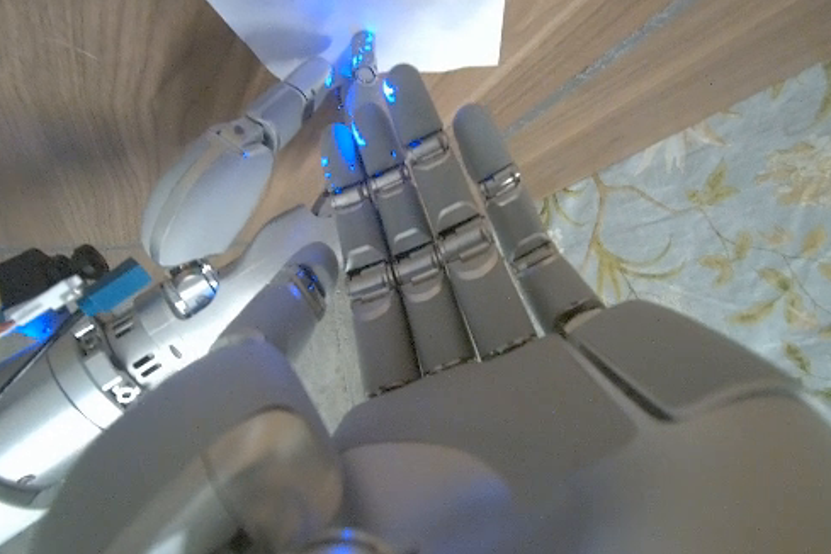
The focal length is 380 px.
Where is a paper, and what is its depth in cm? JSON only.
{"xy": [296, 0], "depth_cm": 18.7}
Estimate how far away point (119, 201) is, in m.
0.349
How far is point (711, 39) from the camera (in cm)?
30.8
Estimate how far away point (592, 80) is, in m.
0.327
